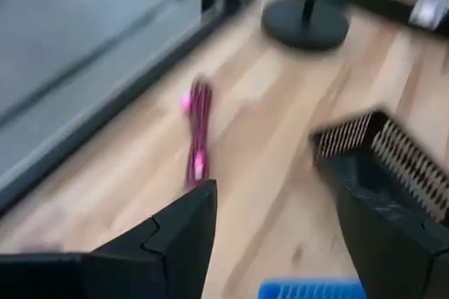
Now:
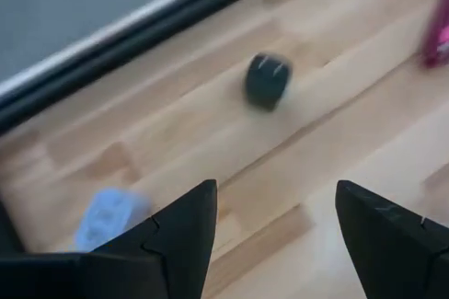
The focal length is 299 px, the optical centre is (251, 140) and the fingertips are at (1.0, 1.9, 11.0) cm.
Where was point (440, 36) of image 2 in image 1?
[195, 163]
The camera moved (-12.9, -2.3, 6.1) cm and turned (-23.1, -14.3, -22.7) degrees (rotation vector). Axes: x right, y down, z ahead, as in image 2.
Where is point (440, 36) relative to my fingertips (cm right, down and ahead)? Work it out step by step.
Same point in image 1: (195, 163)
Lens distortion: small
Without the rotation = (195, 163) rotated by (23.1, 14.3, 22.7) degrees = (288, 32)
Shift in x = 288 - 440 = -152 px
Pixels from centre = 288 - 251 = 37 px
Depth = (focal length * move right - pixels from centre * move ahead) / shift = (299 * (-12.9) - 37 * 6.1) / (-152) = (-3857.1 - 225.7) / (-152) = -4082.8 / (-152) = 26.9 cm
Right of the camera ~ 17.3 cm
Down from the camera ~ -9.5 cm
Offset = (right, down, depth) - fingertips = (17.3, -9.5, 26.9) - (1.0, 1.9, 11.0) = (16.3, -11.4, 15.9) cm
Is that point where the fingertips would close? no
